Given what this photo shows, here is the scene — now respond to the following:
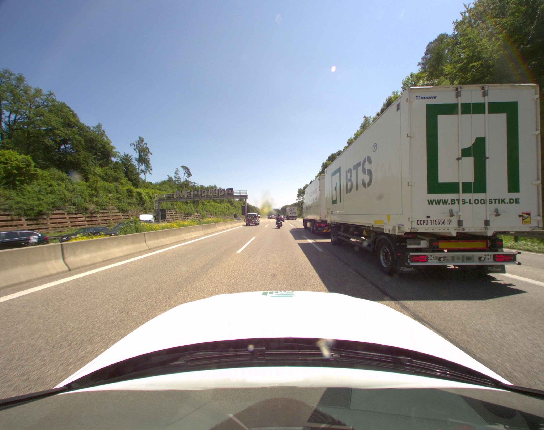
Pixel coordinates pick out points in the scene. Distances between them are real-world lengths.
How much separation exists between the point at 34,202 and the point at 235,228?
80.7ft

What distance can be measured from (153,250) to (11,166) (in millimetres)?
28060

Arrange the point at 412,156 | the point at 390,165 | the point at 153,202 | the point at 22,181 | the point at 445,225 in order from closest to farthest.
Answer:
the point at 445,225 → the point at 412,156 → the point at 390,165 → the point at 22,181 → the point at 153,202

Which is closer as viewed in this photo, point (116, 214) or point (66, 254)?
point (66, 254)

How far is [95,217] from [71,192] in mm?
4789

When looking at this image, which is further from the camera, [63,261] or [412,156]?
[63,261]

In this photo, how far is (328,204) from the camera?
34.6 ft

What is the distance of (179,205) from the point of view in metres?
61.7

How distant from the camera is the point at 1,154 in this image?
22.6 meters

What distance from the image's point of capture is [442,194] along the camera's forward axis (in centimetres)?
350

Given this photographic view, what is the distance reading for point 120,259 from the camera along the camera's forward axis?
7.39m

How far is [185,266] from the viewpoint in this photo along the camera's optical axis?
616 centimetres

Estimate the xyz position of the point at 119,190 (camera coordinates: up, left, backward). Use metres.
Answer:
(4.39, 29.92, -38.85)

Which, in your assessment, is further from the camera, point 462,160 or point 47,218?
point 47,218

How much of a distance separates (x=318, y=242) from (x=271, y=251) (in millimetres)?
3482

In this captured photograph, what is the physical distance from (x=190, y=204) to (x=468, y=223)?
2879 inches

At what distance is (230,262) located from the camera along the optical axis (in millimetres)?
6530

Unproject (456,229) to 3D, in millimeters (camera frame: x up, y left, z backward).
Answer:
(-266, -3132, -3537)

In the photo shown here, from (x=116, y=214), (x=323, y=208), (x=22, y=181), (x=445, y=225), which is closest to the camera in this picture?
(x=445, y=225)

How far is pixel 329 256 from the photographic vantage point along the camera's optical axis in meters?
7.32

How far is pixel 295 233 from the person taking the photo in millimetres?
16244

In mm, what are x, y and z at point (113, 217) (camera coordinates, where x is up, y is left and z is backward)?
(-622, 28796, -36194)

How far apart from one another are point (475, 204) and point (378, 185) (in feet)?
6.55
